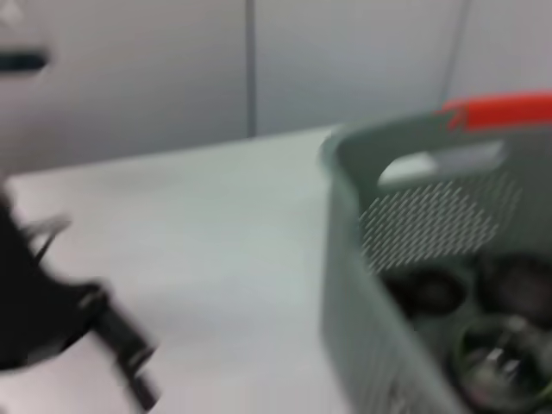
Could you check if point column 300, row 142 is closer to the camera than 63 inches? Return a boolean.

true

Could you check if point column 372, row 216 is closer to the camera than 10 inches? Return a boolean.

false

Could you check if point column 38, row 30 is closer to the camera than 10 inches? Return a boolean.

false

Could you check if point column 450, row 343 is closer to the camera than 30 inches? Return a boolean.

true

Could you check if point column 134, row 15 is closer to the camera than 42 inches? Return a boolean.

true

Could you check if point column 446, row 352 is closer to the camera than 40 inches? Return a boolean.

true

